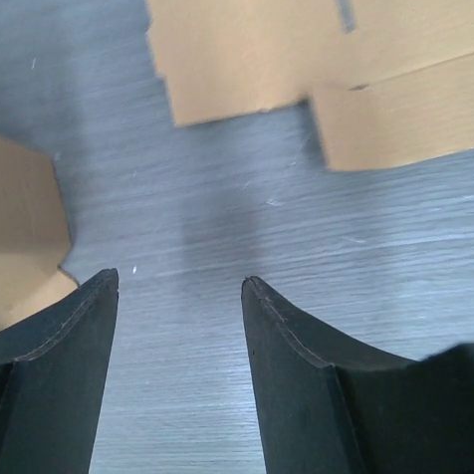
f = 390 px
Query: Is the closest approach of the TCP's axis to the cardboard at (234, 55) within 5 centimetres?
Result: yes
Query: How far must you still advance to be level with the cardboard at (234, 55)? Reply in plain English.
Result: Around 13.4 centimetres to go.
